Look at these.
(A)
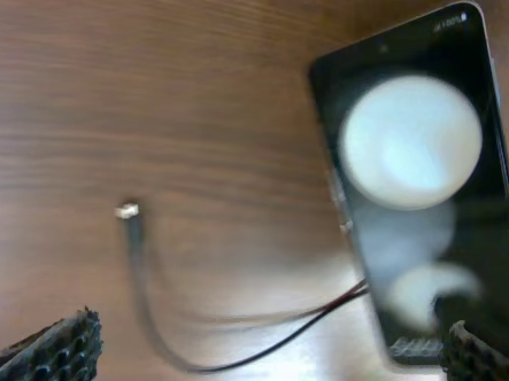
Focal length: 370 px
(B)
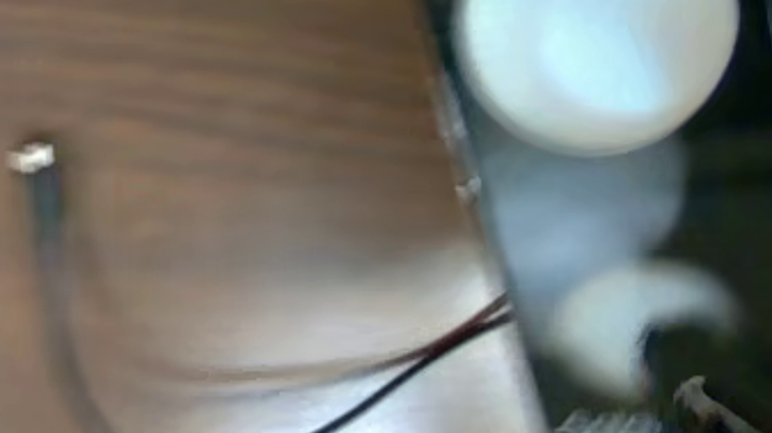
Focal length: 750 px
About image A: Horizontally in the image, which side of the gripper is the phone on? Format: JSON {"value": "right"}
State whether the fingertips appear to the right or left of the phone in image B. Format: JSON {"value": "left"}
